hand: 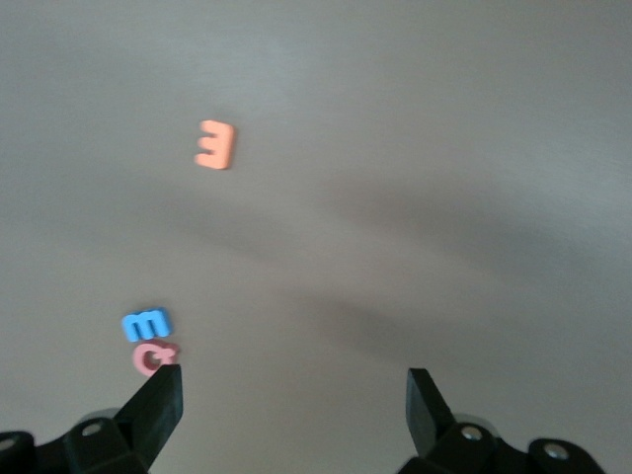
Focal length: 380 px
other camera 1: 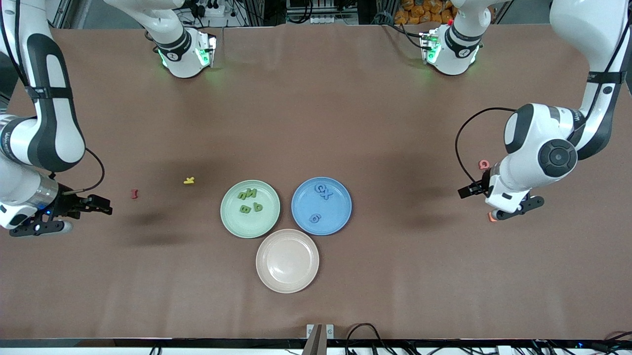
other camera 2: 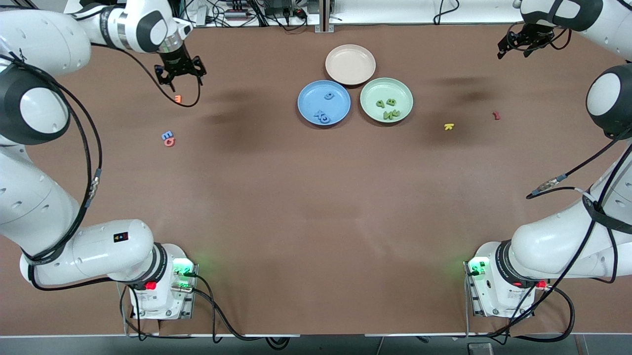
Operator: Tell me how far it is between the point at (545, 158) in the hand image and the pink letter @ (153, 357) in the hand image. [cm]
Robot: Straight line: 34.0 cm.
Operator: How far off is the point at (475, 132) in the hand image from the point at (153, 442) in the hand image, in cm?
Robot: ~24.8 cm
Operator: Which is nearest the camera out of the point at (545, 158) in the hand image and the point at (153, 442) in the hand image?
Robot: The point at (153, 442) in the hand image sits closer.
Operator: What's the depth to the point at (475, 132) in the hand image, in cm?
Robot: 25.4 cm, roughly.
